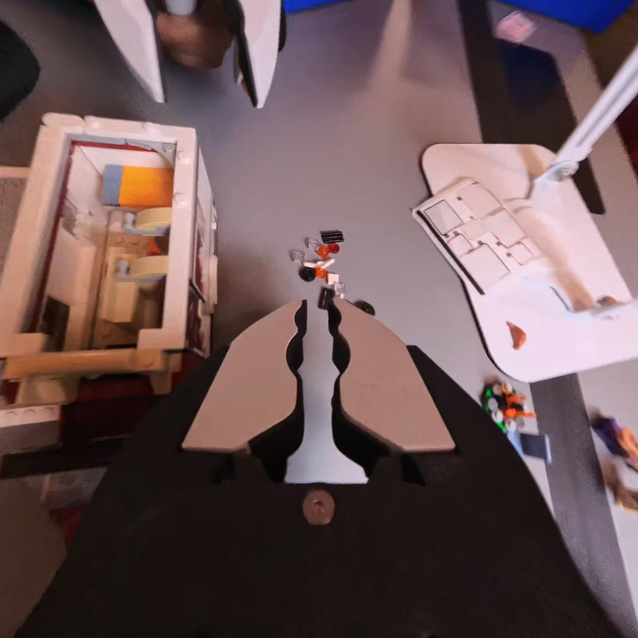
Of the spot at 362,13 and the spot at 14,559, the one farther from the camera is the spot at 362,13.
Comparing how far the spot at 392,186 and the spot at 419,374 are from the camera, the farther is the spot at 392,186.
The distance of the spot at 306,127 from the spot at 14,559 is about 0.335 metres.
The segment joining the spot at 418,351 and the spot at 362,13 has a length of 0.419 metres.
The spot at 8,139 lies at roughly 0.186 metres from the camera.
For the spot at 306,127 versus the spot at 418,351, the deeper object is the spot at 306,127.
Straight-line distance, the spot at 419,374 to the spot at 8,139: 0.302 metres.
